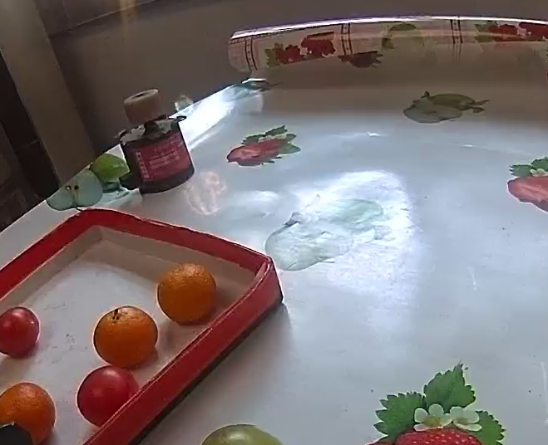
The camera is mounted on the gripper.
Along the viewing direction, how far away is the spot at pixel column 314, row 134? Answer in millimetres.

It's 508mm away.

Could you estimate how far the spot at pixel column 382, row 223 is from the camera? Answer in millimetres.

347mm from the camera.

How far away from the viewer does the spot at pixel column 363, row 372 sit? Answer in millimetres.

Estimated at 239mm.

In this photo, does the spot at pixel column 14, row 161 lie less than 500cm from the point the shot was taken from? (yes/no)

Yes

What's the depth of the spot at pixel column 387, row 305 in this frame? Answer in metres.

It's roughly 0.276m from the lens.

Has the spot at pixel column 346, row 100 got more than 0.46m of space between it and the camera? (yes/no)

Yes

